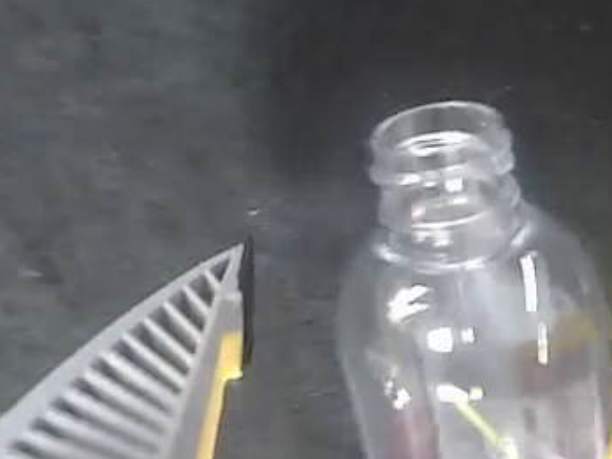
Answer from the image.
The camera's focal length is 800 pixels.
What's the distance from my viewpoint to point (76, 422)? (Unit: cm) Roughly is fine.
10 centimeters.
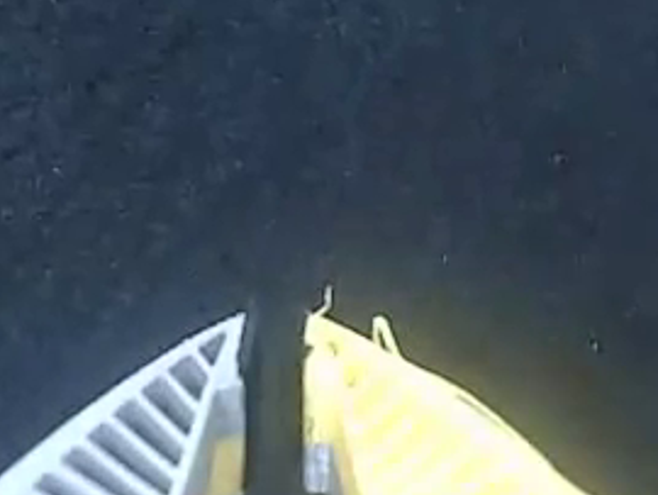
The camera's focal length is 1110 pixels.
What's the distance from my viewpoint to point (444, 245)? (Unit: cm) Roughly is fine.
20 centimeters.
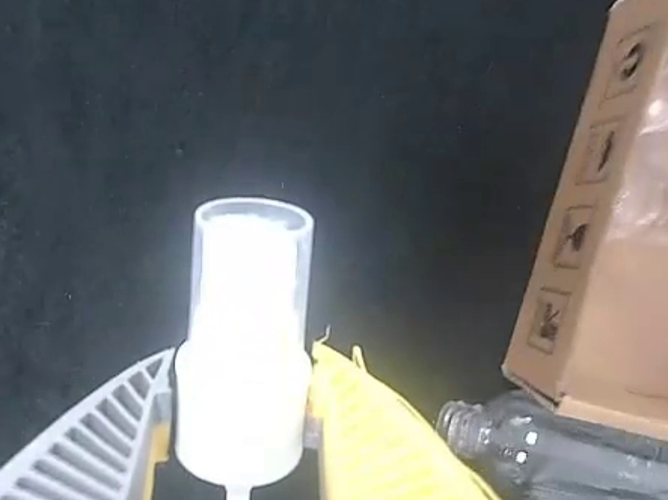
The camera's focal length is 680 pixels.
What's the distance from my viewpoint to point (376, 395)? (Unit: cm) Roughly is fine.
12 centimeters.
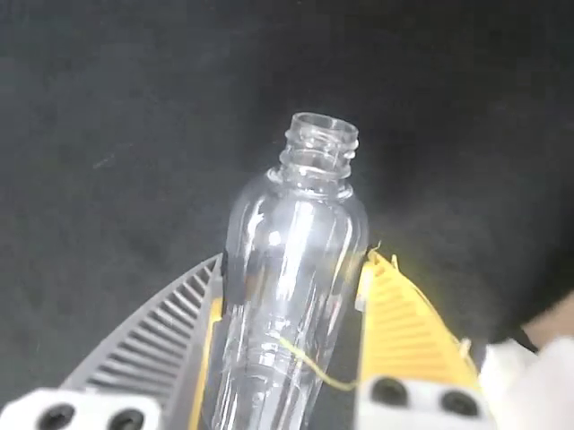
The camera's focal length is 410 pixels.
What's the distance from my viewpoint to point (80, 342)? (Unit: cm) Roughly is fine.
19 centimeters.
